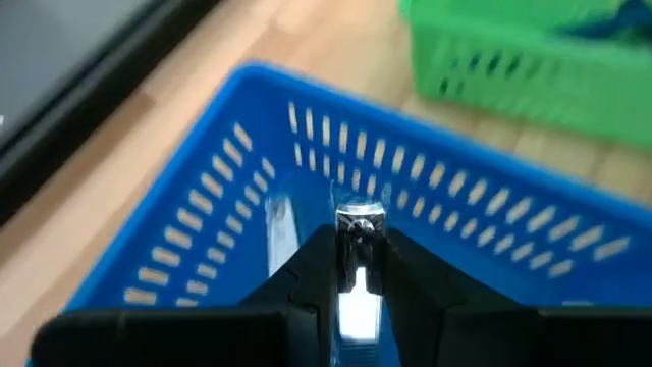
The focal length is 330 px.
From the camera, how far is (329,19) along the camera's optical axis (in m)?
0.193

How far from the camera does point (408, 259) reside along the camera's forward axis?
3.10 inches

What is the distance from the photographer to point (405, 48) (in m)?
0.181

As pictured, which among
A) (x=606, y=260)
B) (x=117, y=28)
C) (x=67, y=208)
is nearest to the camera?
(x=606, y=260)

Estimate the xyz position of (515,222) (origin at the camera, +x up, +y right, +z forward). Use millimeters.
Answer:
(-12, 64, 111)

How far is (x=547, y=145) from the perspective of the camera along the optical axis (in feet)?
0.511

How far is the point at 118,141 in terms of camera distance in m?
0.171

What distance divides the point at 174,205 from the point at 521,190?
107 mm

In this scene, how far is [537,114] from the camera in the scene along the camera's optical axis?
0.490 ft

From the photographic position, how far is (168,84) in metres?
0.183

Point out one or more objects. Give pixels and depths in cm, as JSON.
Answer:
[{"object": "small silver-capped toiletry", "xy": [357, 291], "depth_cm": 9.7}]

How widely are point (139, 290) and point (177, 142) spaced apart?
0.289ft

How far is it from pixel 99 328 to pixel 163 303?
0.290 feet

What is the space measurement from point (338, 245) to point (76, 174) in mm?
151

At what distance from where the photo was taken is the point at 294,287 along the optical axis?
66 mm

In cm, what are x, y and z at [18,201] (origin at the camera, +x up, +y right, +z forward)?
(-0.7, -15.2, 16.1)

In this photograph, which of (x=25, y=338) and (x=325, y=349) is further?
(x=25, y=338)

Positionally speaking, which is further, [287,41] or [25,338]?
[287,41]
